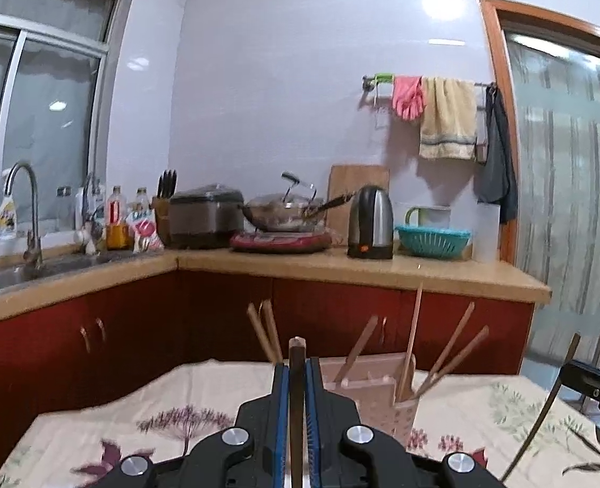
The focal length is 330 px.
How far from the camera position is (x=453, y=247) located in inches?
40.45

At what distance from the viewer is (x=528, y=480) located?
0.28 m

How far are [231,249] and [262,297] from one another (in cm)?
30.9

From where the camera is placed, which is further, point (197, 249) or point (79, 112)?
point (79, 112)

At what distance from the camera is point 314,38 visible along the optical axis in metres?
1.40

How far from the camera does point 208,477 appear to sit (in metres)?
0.06

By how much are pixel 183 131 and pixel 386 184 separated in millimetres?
1151

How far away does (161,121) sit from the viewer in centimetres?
165.6

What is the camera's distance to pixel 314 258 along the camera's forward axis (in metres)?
1.02

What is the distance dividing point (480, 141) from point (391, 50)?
0.58 metres

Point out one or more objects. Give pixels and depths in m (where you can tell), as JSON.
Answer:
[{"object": "dark chopstick", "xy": [296, 443]}, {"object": "tablecloth", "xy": [81, 443], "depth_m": 0.348}]

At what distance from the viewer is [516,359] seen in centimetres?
70.7

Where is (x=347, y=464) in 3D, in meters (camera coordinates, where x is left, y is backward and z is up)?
(-0.012, -0.065, -0.053)

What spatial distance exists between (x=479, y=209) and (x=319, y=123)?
789 mm

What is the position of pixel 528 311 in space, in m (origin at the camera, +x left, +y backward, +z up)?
(-0.602, -0.688, -0.153)

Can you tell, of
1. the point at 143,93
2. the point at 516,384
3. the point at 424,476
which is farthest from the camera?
the point at 143,93

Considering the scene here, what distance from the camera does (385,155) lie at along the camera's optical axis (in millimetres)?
1341

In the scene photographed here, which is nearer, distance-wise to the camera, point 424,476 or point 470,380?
point 424,476
